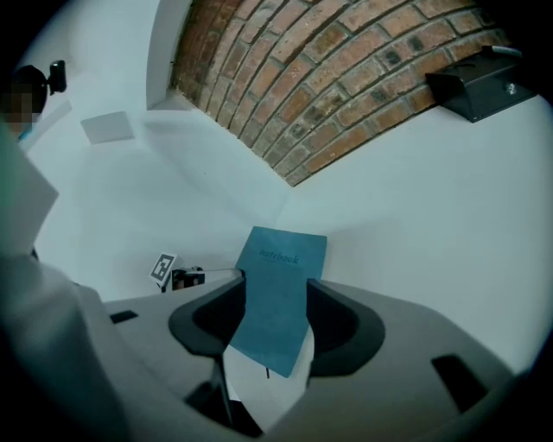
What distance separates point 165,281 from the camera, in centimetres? 16.8 centimetres.
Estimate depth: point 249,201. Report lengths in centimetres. 44.5 centimetres.
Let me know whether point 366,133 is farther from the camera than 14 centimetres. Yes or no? Yes.
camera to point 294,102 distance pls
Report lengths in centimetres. 29.0 centimetres.
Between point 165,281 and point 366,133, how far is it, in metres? 0.560 metres.
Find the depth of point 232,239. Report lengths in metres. 0.396 metres.
